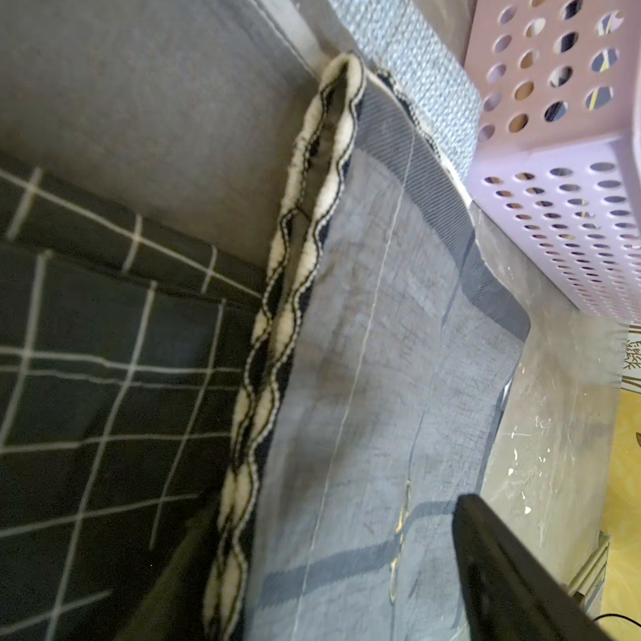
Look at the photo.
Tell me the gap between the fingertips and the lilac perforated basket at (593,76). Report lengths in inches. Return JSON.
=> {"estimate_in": 6.6}
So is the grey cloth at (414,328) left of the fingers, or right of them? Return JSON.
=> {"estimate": "right"}
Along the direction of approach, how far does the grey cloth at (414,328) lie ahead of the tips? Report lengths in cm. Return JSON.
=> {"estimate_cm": 5.9}
